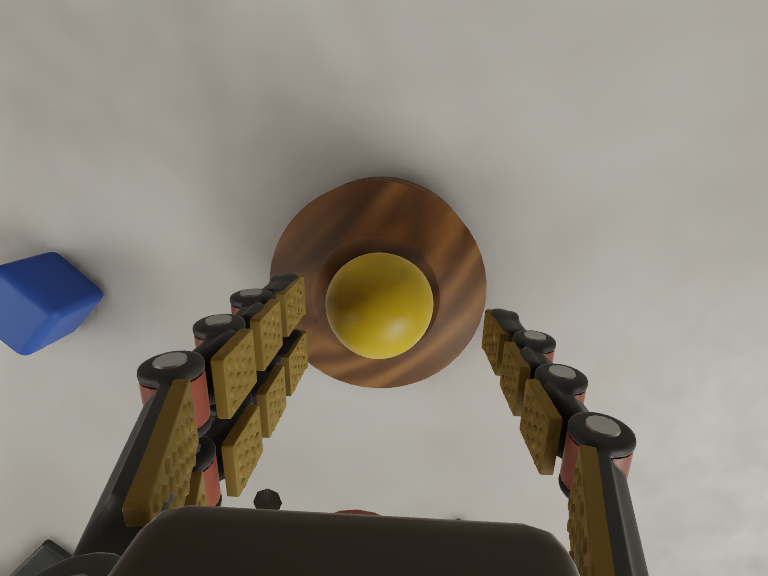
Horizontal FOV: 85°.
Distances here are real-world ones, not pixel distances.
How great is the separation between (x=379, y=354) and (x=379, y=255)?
0.04 m

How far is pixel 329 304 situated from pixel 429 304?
0.04 m

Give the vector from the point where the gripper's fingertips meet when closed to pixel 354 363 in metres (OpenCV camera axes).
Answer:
(-0.020, 0.021, 0.070)

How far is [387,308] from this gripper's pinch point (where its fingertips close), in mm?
14

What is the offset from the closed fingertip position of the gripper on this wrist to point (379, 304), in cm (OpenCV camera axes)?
(-0.5, -1.5, 0.5)

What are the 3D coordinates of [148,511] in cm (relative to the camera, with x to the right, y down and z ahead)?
(-3.5, 3.4, 6.3)

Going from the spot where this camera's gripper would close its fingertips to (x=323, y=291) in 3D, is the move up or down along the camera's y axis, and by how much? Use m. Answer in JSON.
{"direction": "up", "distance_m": 0.020}

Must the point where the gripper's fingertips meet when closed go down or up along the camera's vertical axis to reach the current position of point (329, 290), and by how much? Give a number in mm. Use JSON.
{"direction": "up", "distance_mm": 21}

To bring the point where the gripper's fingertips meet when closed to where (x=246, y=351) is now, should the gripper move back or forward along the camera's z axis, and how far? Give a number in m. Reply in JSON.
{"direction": "back", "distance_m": 0.048}

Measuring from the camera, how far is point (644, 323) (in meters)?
0.28

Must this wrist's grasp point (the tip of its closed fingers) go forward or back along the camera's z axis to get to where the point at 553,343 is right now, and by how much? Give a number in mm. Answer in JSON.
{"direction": "back", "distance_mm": 21}

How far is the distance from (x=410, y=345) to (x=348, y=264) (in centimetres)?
4.6

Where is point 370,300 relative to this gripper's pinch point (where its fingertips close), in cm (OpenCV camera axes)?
(-0.9, -1.7, 0.5)

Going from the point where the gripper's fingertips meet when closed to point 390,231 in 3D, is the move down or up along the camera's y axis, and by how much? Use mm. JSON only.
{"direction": "up", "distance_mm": 50}

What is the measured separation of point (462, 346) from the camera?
238 mm

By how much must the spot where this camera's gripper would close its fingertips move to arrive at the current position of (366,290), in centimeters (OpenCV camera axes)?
(-1.1, -2.1, 0.7)

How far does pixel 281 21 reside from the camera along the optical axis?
23.4cm

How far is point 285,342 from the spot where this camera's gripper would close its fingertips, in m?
0.04

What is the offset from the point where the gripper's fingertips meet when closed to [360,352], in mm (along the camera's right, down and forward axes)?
(-14, 7, 18)

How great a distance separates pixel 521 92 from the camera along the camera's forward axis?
0.24m
